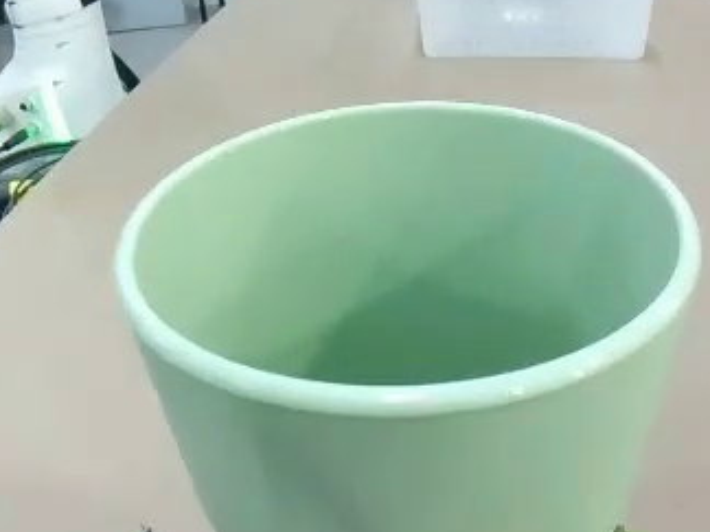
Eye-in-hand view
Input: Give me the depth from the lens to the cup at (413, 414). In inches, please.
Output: 3.2 inches
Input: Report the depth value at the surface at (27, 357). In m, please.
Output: 0.354 meters
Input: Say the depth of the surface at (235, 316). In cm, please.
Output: 13.7 centimeters
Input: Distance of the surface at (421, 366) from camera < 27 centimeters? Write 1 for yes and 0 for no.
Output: 1
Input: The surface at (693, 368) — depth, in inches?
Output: 12.5 inches
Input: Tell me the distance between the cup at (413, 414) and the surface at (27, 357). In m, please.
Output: 0.320 meters
